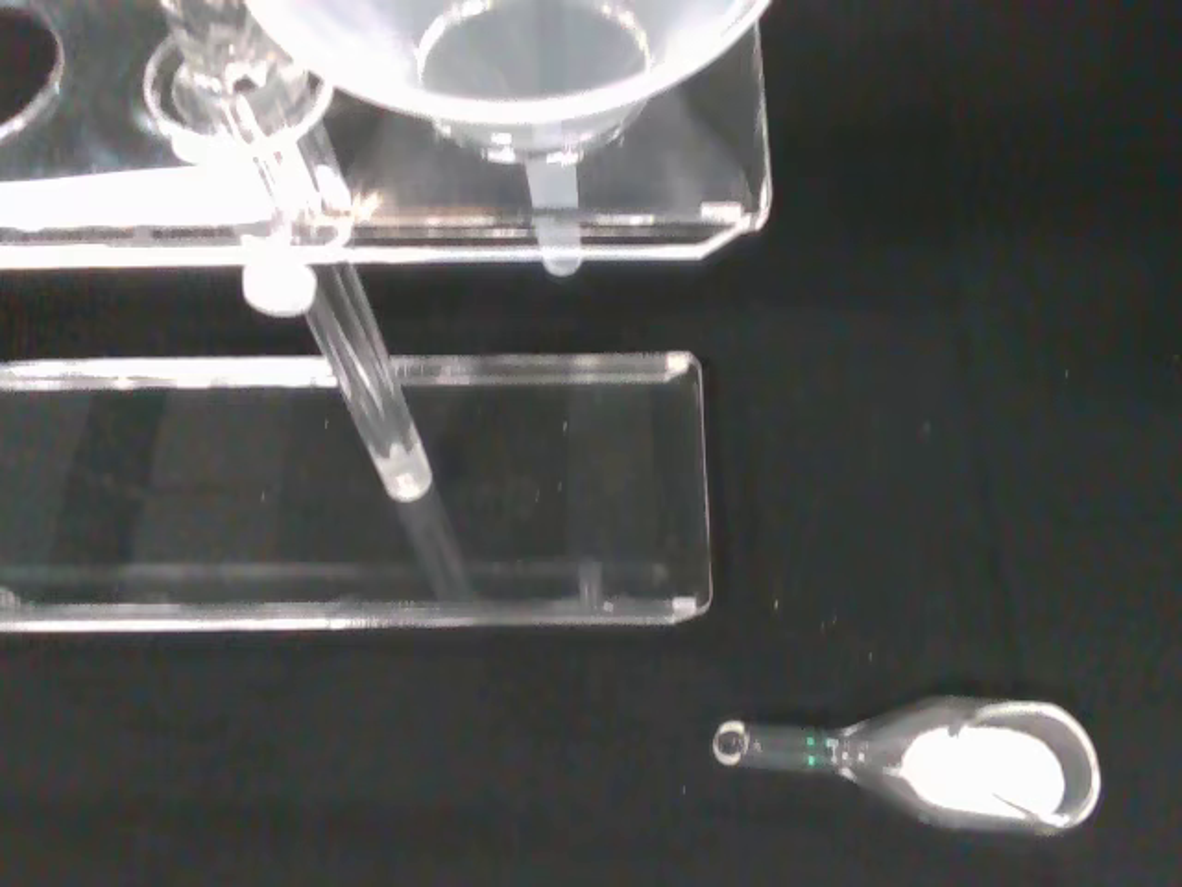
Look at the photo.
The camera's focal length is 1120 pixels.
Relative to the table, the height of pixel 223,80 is nineteen centimetres.
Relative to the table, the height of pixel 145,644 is zero centimetres.
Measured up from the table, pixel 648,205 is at nineteen centimetres.
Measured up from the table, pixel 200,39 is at twenty centimetres.
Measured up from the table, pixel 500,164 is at nineteen centimetres.
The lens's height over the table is thirty-four centimetres.
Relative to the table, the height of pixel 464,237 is eighteen centimetres.
